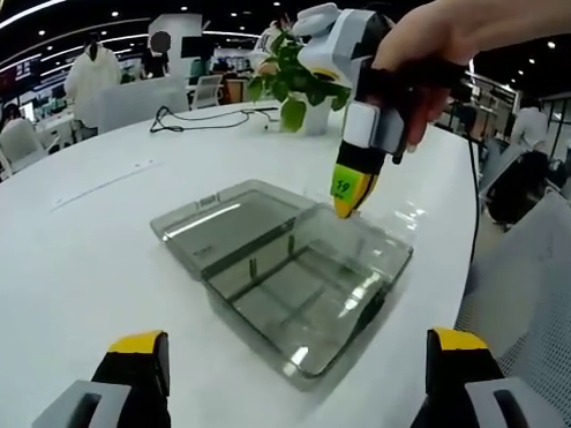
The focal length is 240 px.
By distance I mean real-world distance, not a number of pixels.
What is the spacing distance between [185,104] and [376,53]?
114.2 cm

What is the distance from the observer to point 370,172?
181 millimetres

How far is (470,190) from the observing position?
48.5 centimetres

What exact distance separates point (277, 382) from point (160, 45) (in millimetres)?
4133

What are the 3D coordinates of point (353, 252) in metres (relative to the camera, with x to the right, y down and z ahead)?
(0.075, 0.042, 0.259)

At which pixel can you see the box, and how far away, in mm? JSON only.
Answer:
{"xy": [267, 262], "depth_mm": 231}

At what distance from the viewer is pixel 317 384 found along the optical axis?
0.473 feet

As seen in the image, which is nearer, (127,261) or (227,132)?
(127,261)

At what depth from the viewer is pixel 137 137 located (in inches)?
25.69

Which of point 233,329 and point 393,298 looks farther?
point 393,298

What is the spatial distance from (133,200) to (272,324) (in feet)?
1.001

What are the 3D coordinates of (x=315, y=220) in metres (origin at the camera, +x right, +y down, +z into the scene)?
(0.033, 0.008, 0.269)

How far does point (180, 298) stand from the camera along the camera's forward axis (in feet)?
0.662

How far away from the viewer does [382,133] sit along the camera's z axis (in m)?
0.167

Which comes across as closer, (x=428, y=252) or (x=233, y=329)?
(x=233, y=329)

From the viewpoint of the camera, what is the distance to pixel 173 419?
109 mm

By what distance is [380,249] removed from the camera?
0.233 m

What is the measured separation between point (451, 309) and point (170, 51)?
14.356ft
